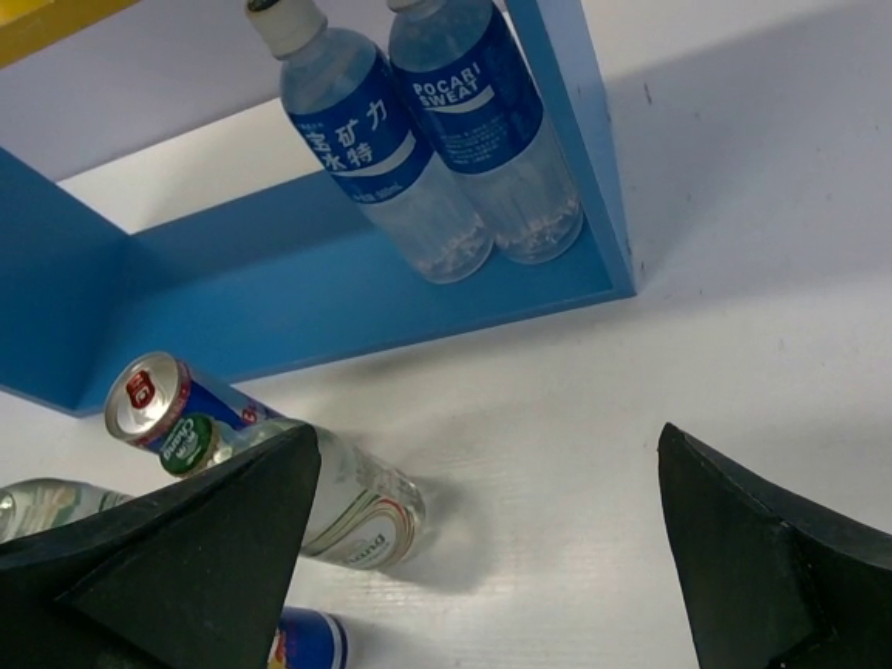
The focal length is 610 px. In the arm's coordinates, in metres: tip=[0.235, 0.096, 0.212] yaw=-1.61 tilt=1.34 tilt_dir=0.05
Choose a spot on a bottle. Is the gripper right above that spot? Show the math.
Bottle: at (342, 101)
Spot straight below the gripper: (643, 561)
Error right in the image ≈ -0.099 m
Error up in the image ≈ 0.203 m
Image right, in the arm's axes = (cos(yaw), sin(yaw)) = (cos(-1.61), sin(-1.61)) = (-0.039, -0.999)
Image up, in the arm's axes = (-sin(yaw), cos(yaw)) = (0.999, -0.039)
Move = error right · image right + error up · image up = -0.099 · (-0.039, -0.999) + 0.203 · (0.999, -0.039) = (0.207, 0.091) m
Goal = tip + move = (0.235, 0.096) + (0.207, 0.091) = (0.442, 0.187) m
Distance to move = √(0.207² + 0.091²) = 0.226 m
Lined up (within 0.02 m)? 0.226 ≥ 0.02, so no
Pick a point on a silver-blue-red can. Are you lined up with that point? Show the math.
Silver-blue-red can: at (160, 387)
Spot straight below the gripper: (643, 561)
Error right in the image ≈ -0.224 m
Error up in the image ≈ 0.082 m
Image right, in the arm's axes = (cos(yaw), sin(yaw)) = (cos(-1.61), sin(-1.61)) = (-0.039, -0.999)
Image up, in the arm's axes = (-sin(yaw), cos(yaw)) = (0.999, -0.039)
Move = error right · image right + error up · image up = -0.224 · (-0.039, -0.999) + 0.082 · (0.999, -0.039) = (0.091, 0.221) m
Goal = tip + move = (0.235, 0.096) + (0.091, 0.221) = (0.326, 0.317) m
Distance to move = √(0.091² + 0.221²) = 0.239 m
Lined up (within 0.02 m)? 0.239 ≥ 0.02, so no
